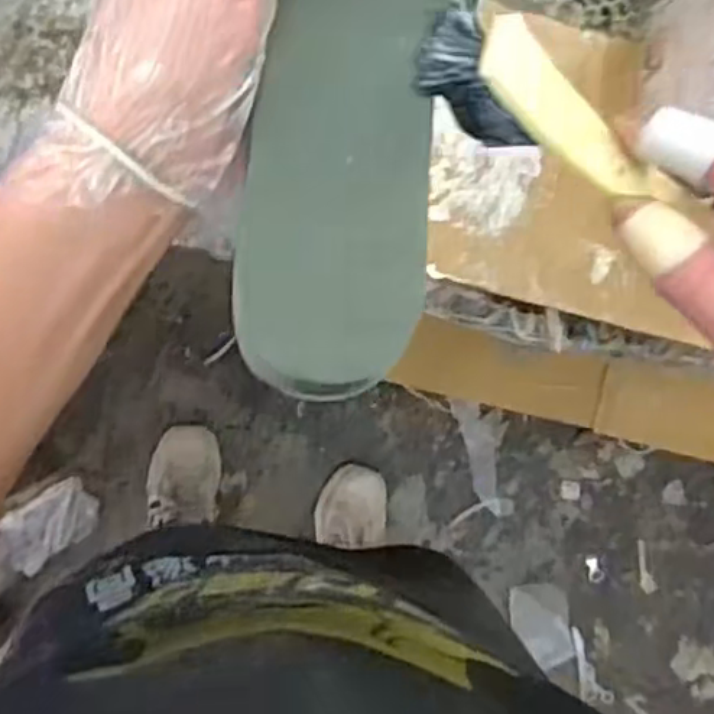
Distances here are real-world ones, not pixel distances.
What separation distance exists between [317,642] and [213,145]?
16.8cm

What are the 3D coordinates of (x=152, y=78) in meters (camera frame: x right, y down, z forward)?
(-0.048, -0.066, 0.204)

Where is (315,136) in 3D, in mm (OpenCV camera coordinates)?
(-11, -57, 225)

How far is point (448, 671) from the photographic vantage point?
1.040ft

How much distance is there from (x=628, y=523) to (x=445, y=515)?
0.277 meters

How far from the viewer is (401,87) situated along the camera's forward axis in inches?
8.90

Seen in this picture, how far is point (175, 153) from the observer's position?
21.6 centimetres

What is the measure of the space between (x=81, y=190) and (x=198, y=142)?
31 millimetres

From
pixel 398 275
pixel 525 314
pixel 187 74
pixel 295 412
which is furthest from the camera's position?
pixel 295 412

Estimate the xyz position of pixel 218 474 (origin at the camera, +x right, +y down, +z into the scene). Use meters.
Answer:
(-0.201, 0.166, 1.318)

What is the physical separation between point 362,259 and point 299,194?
0.91 inches

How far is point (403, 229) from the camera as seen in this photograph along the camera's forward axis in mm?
231

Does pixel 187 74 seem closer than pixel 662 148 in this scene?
Yes

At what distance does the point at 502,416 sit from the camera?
4.598ft

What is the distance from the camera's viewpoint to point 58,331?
0.244 metres

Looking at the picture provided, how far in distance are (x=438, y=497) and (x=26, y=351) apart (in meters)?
1.184

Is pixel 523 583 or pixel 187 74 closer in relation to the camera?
pixel 187 74

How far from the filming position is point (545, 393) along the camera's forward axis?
4.605ft

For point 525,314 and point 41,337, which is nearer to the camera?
point 41,337

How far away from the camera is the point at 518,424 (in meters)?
1.405

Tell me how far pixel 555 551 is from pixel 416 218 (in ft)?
4.124

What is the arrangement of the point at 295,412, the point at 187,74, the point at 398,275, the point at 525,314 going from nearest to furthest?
the point at 187,74 → the point at 398,275 → the point at 525,314 → the point at 295,412

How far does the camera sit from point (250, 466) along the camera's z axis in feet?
4.509
